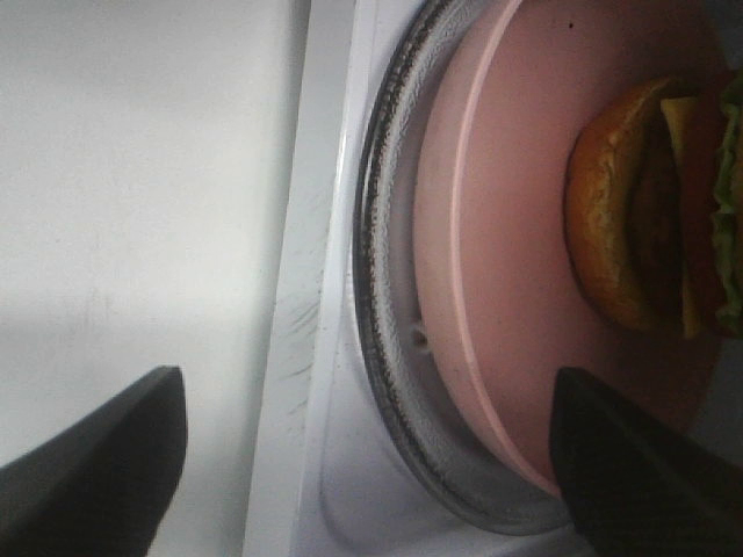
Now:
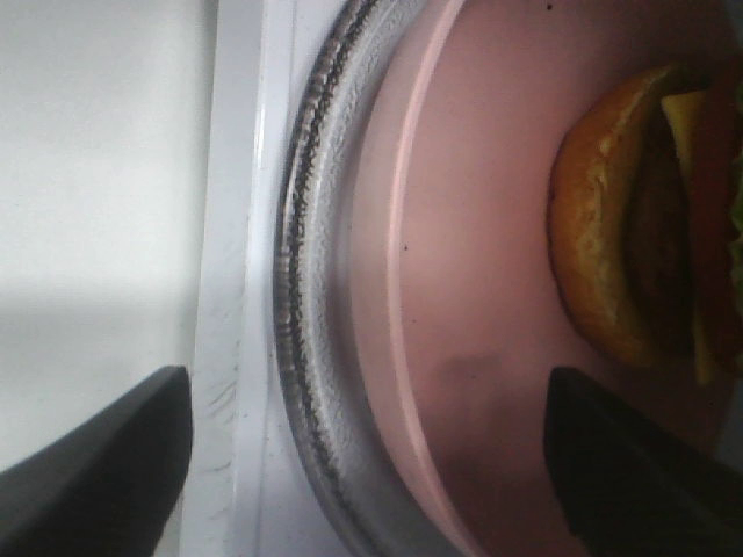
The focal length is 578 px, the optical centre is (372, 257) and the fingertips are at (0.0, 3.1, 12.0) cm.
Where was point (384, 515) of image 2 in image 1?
[424, 418]
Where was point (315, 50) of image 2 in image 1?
[391, 47]
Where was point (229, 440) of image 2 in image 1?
[310, 348]
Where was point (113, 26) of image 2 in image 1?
[223, 22]
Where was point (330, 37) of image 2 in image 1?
[404, 38]
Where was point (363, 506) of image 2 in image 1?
[409, 410]
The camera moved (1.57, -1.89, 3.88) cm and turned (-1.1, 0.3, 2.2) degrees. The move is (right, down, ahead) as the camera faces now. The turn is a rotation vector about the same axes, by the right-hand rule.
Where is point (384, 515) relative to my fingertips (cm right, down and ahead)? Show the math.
In image 1: (424, 418)
Lens distortion: small
With the camera's turn undone = (424, 418) rotated by (1.1, -0.3, -2.2) degrees = (427, 404)
Parallax in y = 404 − 515 = -111 px
Pixels from centre = 404 − 257 = 147 px
Depth = (focal length × move down − pixels from centre × move ahead) ÷ parallax = (578 × (-1.89) − 147 × 3.88) ÷ (-111) = (-1092.42 − 570.36) ÷ (-111) = -1662.78 ÷ (-111) = 15.0 cm
Right of the camera = (x − centre x) × depth ÷ focal length = (384 − 372) × 15.0 ÷ 578 = 0.3 cm
Down from the camera = (y − centre y) × depth ÷ focal length = (515 − 257) × 15.0 ÷ 578 = 6.7 cm
From the fingertips = (right, down, depth) − fingertips = (0.3, 6.7, 15.0) − (0.0, 3.1, 12.0) = (0.3, 3.6, 3.0) cm
Between the fingers? no
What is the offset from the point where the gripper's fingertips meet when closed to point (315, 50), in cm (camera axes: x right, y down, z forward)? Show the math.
In image 1: (391, 47)
Lens distortion: small
With the camera's turn undone = (391, 47) rotated by (1.1, -0.3, -2.2) degrees = (380, 34)
Parallax in x = 380 − 315 = 65 px
Pixels from centre = 380 − 372 = 8 px
Depth = (focal length × move right − pixels from centre × move ahead) ÷ parallax = (578 × 1.57 − 8 × 3.88) ÷ 65 = (907.46 − 31.04) ÷ 65 = 876.42 ÷ 65 = 13.5 cm
Right of the camera = (x − centre x) × depth ÷ focal length = (315 − 372) × 13.5 ÷ 578 = -1.3 cm
Down from the camera = (y − centre y) × depth ÷ focal length = (50 − 257) × 13.5 ÷ 578 = -4.8 cm
From the fingertips = (right, down, depth) − fingertips = (-1.3, -4.8, 13.5) − (0.0, 3.1, 12.0) = (-1.3, -7.9, 1.5) cm
Between the fingers? no
